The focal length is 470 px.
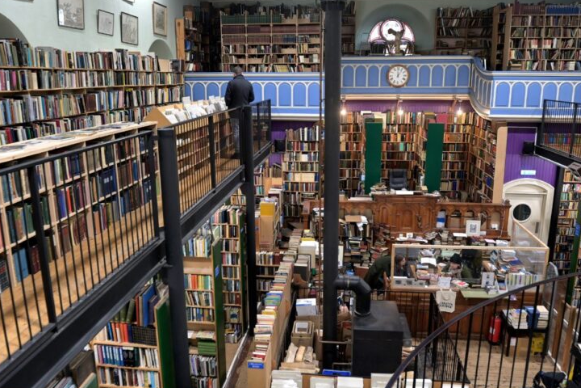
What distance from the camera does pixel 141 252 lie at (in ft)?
13.0

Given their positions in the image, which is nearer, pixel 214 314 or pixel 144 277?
pixel 144 277

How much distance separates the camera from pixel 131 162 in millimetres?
4989

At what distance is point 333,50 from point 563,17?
10.0 meters

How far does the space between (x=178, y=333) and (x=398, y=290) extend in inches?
182

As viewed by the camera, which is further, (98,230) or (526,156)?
(526,156)

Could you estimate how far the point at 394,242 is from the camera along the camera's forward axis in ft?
33.7

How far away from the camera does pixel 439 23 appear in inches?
570

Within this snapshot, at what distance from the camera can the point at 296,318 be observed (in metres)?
7.33

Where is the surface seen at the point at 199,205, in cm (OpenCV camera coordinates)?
(-101, 13, 521)

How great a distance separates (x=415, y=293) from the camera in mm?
8293

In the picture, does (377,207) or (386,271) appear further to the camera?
(377,207)

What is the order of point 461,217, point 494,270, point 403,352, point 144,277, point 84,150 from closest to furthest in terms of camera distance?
point 84,150 < point 144,277 < point 403,352 < point 494,270 < point 461,217

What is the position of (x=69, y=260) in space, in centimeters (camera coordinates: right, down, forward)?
(-186, 56, 396)

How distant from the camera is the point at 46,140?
4023 millimetres

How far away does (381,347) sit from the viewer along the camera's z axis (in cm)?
580

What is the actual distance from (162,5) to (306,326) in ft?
29.3

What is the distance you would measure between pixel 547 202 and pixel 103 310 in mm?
12528

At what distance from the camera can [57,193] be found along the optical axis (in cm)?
408

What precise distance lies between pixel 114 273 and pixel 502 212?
9760mm

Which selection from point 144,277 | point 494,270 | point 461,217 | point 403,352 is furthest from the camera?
point 461,217

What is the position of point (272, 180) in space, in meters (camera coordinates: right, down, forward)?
(-0.46, -0.34, 11.77)

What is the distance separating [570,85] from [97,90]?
1027 cm
